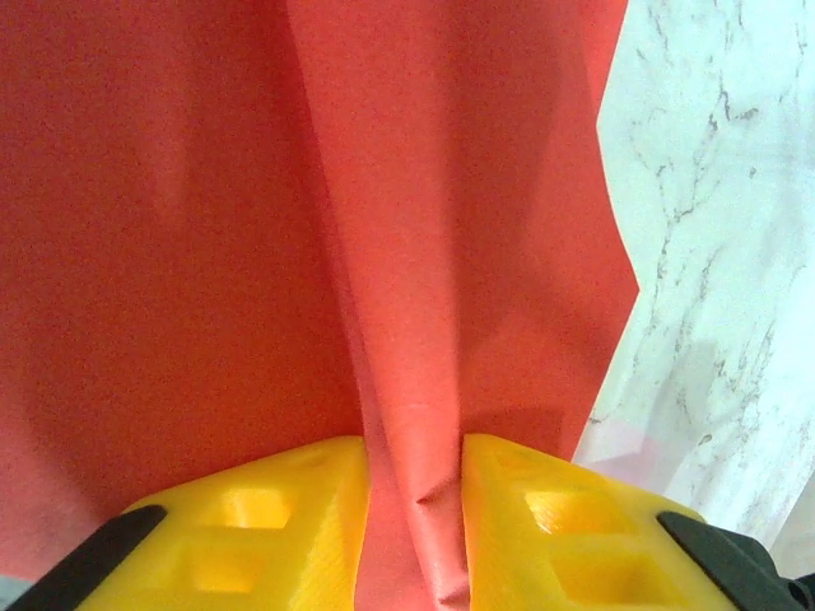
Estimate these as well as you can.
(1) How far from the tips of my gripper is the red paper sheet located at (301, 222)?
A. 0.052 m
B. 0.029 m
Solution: A
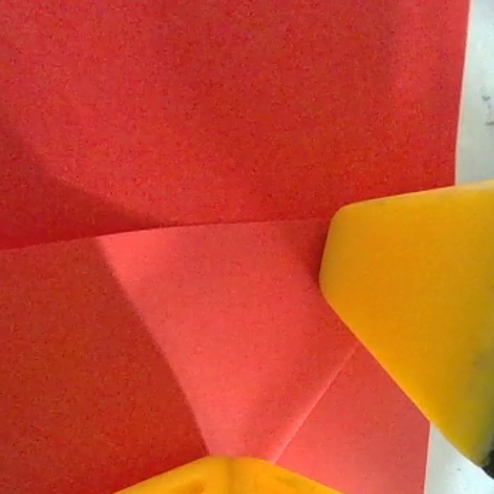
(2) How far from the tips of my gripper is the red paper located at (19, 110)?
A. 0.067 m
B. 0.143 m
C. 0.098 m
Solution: A
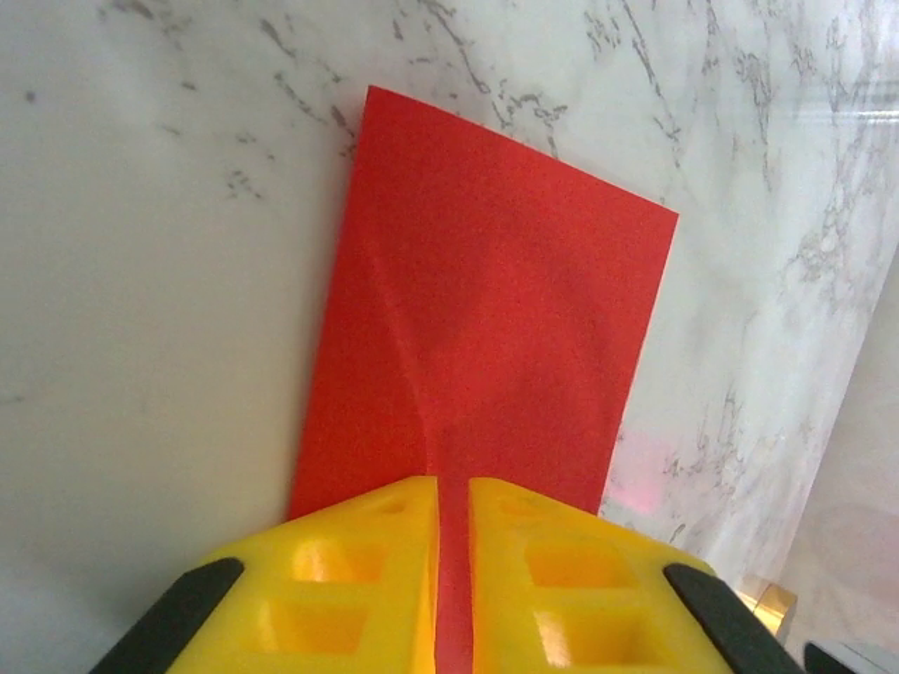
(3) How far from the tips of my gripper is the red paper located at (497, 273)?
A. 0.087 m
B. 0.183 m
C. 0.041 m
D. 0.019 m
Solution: C
